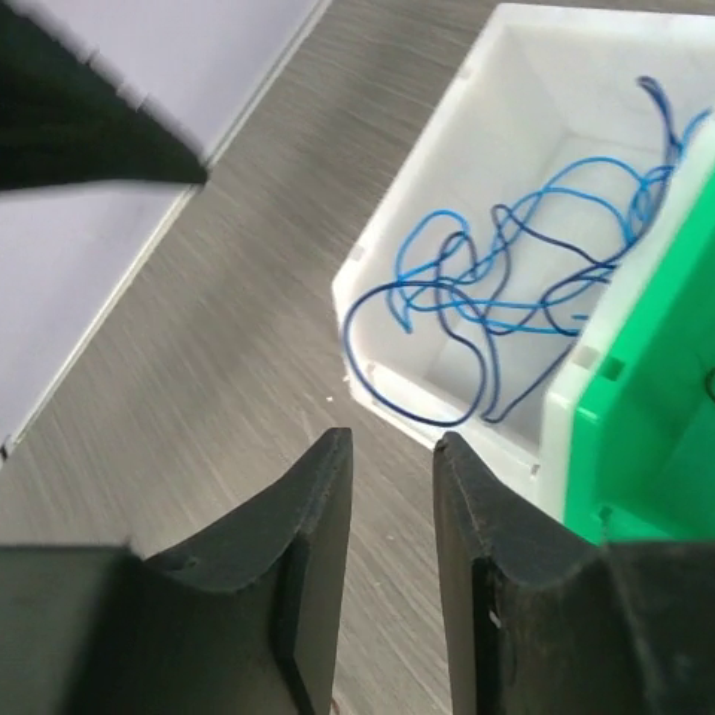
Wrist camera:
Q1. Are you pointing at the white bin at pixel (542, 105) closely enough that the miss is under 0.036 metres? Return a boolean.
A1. false

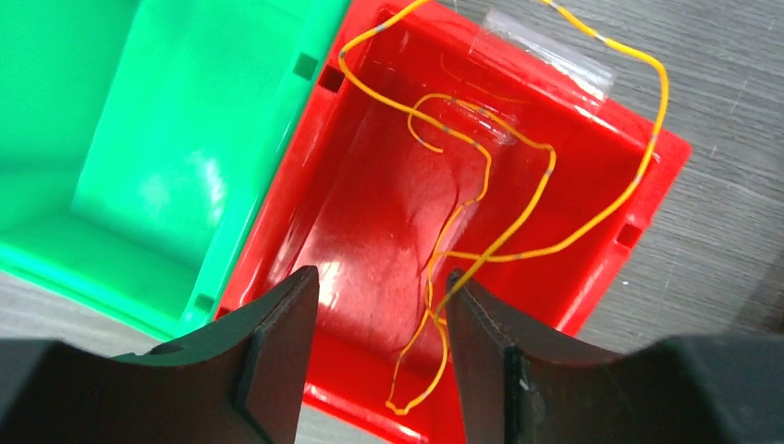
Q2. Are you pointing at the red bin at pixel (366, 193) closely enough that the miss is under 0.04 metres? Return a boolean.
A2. true

